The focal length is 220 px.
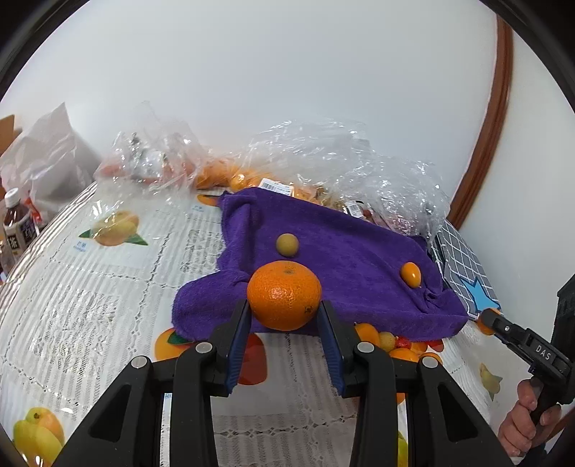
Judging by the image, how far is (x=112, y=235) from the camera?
191 millimetres

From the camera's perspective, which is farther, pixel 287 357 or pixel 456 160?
pixel 456 160

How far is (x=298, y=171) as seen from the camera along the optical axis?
0.407 m

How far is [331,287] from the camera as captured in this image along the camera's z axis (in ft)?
0.799

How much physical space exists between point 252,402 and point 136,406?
0.098m

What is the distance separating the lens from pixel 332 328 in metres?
0.091

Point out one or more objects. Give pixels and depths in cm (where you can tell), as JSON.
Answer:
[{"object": "kumquat", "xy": [410, 274], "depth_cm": 29.5}, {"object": "small yellow-green round fruit", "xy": [286, 244], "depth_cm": 25.2}, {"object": "purple towel", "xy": [341, 252], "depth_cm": 31.7}, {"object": "large mandarin", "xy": [284, 295], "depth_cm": 10.7}, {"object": "lace-covered tabletop", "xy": [90, 287]}]

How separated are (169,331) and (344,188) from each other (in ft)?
1.287

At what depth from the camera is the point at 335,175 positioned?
42.6cm

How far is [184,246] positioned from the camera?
0.224 m

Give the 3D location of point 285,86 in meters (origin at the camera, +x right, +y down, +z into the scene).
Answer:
(0.004, -0.334, 0.364)

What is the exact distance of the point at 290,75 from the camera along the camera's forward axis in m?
0.352

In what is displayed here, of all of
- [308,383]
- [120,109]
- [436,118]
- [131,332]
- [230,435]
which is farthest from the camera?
[436,118]

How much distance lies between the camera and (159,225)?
0.774ft

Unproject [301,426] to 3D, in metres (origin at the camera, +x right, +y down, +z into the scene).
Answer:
(0.012, 0.121, 0.114)

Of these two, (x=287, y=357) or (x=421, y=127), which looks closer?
(x=287, y=357)

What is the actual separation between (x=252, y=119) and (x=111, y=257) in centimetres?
36.7

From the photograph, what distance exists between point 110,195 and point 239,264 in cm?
17.6
